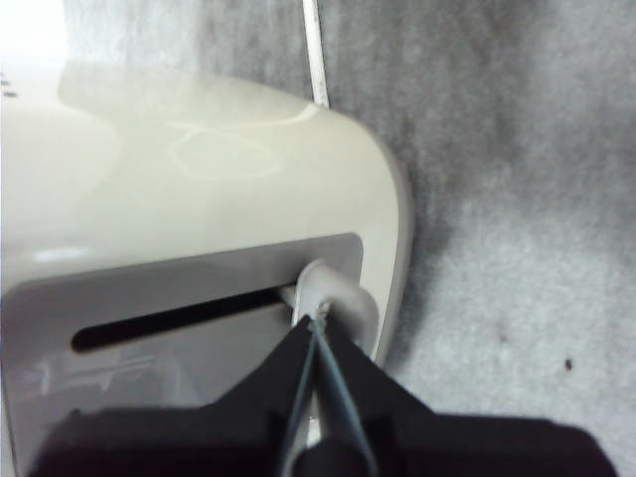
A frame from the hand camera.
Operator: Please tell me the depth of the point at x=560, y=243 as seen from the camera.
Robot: approximately 0.144 meters
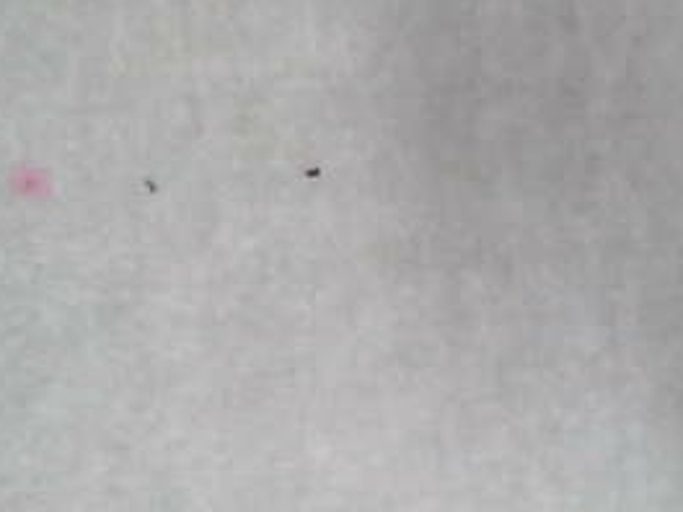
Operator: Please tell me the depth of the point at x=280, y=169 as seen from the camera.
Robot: approximately 0.388 meters
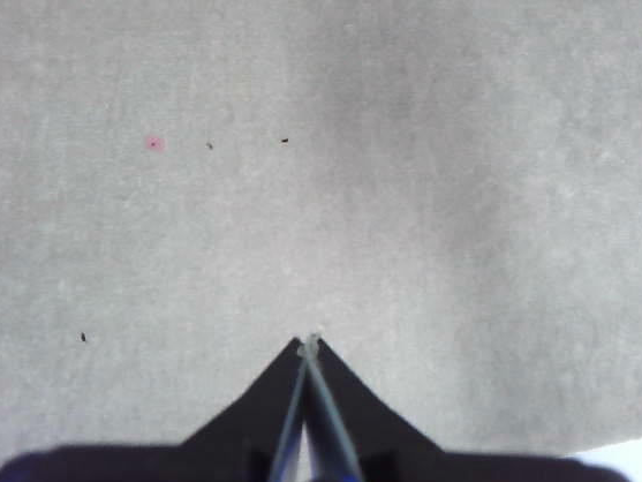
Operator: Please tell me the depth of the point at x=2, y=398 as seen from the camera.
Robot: approximately 0.309 meters
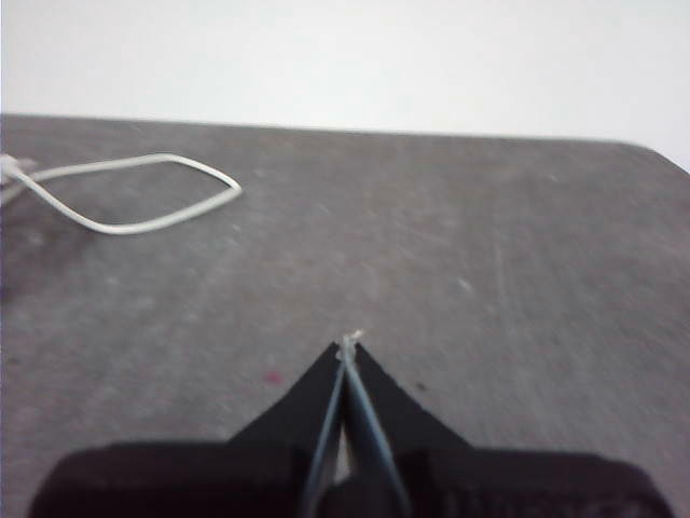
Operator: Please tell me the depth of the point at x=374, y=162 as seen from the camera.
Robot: approximately 0.622 meters
